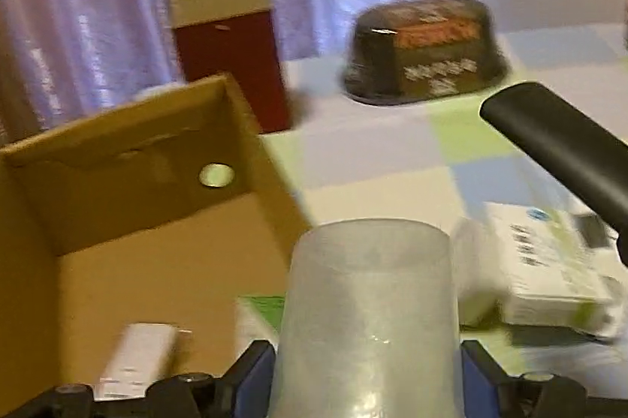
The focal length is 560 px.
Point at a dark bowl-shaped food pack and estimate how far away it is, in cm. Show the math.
Position in the image: (428, 47)
Endpoints: (348, 60), (494, 38)
Size in the image = sqrt((494 - 348)**2 + (60 - 38)**2) = 148 px
Actual size ~ 17.6 cm
Distance from the camera = focal length * actual size / size in the image = 560 * 17.6 / 148 = 66.6 cm
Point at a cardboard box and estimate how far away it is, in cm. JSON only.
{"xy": [107, 233], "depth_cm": 48.8}
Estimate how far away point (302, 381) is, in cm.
13.5
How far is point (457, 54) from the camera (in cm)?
62.3
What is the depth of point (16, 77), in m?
1.466
